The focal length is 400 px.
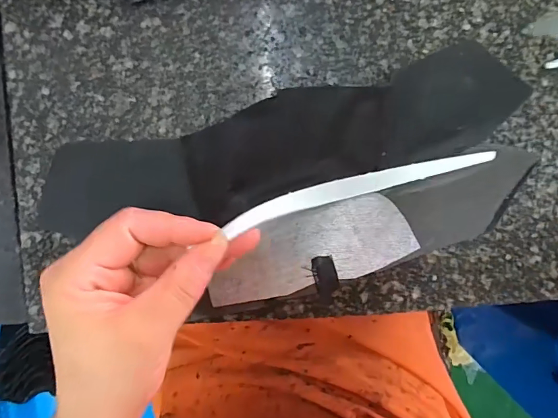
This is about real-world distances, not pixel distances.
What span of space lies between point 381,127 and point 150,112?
156 millimetres

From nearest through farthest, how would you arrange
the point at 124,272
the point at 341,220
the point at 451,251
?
the point at 124,272
the point at 341,220
the point at 451,251

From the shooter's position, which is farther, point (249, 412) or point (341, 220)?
point (249, 412)

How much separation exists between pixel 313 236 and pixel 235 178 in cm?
6.4

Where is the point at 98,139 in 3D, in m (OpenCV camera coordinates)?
(-0.123, -0.047, 0.274)

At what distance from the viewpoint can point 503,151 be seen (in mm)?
266

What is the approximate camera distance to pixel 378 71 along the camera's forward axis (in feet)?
0.91

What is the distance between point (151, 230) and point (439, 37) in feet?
0.76

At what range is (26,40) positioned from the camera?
26.4 centimetres

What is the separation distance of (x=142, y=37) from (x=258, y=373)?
302mm

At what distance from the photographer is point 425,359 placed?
409 millimetres

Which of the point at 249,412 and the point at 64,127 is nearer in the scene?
the point at 64,127

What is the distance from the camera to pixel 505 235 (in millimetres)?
295

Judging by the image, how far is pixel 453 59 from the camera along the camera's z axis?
0.917 ft

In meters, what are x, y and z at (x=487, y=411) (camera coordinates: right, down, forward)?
(0.600, 0.584, 1.157)

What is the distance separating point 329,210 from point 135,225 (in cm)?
12.7

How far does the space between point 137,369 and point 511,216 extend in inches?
10.51

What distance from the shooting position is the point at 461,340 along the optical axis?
109.1 cm

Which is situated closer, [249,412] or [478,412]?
[249,412]

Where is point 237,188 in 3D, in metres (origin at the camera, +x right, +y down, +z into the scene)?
(-0.028, -0.014, 0.270)

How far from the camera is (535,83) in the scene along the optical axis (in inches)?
11.22

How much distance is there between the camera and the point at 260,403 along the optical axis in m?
0.36

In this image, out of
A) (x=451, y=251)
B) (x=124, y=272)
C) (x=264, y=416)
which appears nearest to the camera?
(x=124, y=272)
